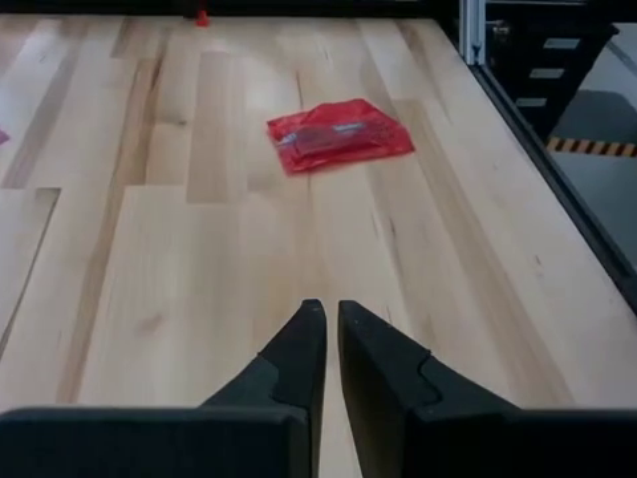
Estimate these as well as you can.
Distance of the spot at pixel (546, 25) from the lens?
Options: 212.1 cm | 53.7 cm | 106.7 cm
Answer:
53.7 cm
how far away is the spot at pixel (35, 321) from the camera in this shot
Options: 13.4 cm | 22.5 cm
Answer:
22.5 cm
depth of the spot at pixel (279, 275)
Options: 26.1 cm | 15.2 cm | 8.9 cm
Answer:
26.1 cm
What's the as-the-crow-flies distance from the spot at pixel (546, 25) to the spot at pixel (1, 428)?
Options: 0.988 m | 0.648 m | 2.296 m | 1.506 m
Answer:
0.648 m
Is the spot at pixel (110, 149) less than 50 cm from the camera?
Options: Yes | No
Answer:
Yes
